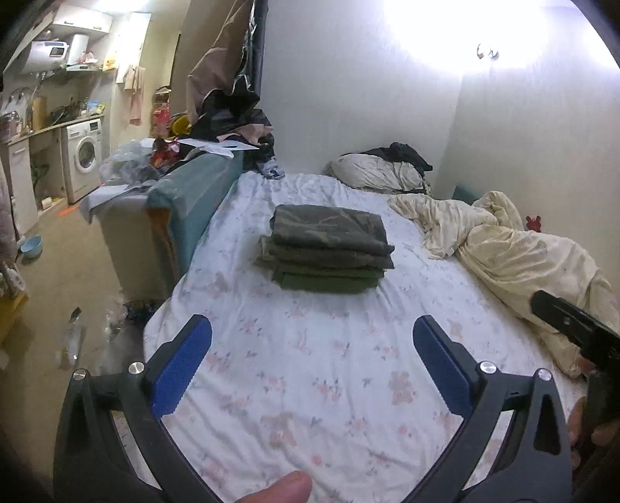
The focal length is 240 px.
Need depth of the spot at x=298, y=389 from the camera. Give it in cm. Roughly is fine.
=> about 35 centimeters
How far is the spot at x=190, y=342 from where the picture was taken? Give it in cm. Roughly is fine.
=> about 9 centimeters
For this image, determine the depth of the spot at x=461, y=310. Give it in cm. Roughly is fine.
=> about 59 centimeters
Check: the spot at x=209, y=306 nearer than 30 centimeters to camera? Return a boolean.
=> false
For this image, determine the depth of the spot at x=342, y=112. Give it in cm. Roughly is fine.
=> about 141 centimeters
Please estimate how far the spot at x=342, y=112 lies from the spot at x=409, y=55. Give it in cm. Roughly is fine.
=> about 71 centimeters
